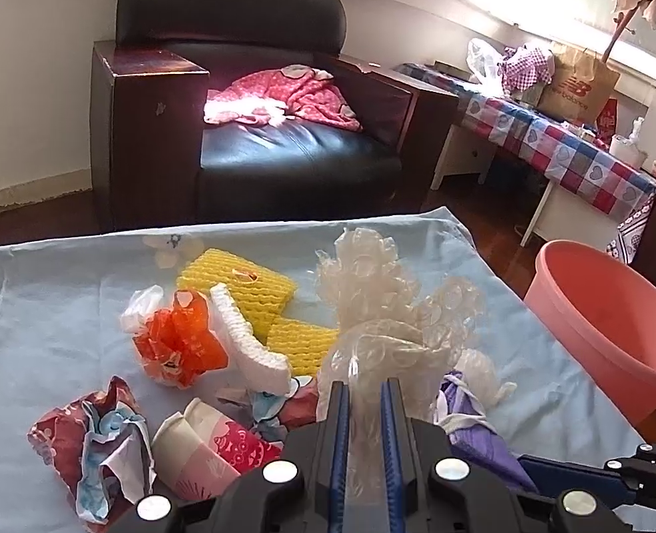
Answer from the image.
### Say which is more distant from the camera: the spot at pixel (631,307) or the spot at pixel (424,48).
The spot at pixel (424,48).

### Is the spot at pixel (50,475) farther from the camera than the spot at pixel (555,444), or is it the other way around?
The spot at pixel (555,444).

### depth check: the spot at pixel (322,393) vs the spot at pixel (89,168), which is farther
The spot at pixel (89,168).

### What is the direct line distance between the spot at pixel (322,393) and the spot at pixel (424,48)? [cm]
About 206.4 centimeters.

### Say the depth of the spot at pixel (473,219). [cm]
About 169.7 centimeters.

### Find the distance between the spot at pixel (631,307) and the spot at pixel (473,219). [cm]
About 133.3 centimeters.

